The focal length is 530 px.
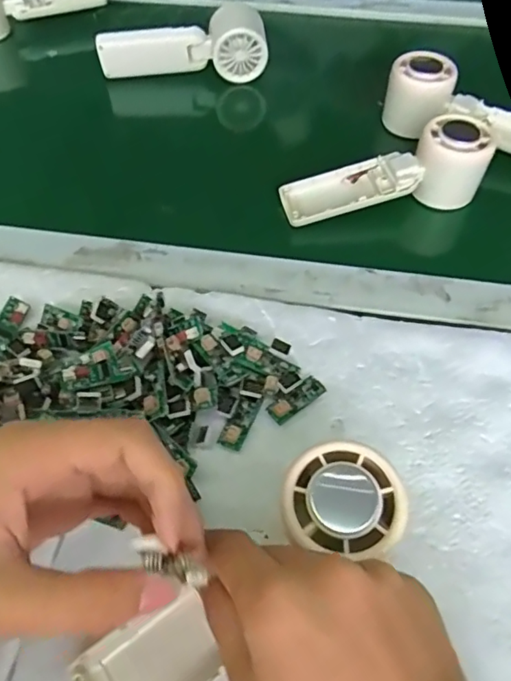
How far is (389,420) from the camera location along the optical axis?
12.46 inches

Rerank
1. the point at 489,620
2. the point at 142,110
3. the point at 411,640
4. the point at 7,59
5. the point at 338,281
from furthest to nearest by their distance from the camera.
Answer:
the point at 7,59 → the point at 142,110 → the point at 338,281 → the point at 489,620 → the point at 411,640

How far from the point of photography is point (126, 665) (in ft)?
0.776

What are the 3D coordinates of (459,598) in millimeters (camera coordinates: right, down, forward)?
(101, 128, 262)

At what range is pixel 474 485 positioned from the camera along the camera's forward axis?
295 millimetres

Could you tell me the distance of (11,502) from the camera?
0.614 feet

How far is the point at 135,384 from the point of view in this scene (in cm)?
30.2

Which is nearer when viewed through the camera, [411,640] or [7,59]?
[411,640]

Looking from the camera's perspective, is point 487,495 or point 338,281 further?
point 338,281

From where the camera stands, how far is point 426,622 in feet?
0.615

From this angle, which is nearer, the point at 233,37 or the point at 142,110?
the point at 233,37

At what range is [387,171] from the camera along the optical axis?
0.420m

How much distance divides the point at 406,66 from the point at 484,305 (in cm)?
23.4

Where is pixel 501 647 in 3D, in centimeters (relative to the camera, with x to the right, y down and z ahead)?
(11.6, 14.5, 25.0)

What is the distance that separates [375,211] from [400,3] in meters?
0.364

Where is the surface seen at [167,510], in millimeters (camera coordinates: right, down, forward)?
(-33, 64, 199)

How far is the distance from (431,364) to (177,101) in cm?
40.1

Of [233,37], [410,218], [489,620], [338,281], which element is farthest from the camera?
[233,37]

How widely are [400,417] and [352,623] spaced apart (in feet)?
0.542

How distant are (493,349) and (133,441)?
0.817 feet

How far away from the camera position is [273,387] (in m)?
0.320

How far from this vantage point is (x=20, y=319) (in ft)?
1.139

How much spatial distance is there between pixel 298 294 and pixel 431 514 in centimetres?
17.2
